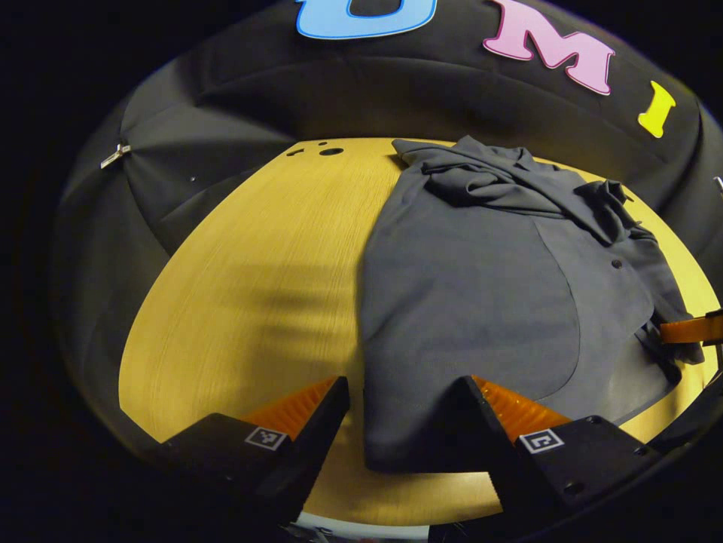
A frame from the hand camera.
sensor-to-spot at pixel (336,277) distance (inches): 8.4
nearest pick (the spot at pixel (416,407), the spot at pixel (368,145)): spot at pixel (416,407)
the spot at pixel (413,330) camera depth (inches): 6.4
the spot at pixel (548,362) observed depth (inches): 5.0
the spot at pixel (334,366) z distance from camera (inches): 6.2
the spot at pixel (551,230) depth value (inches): 9.1
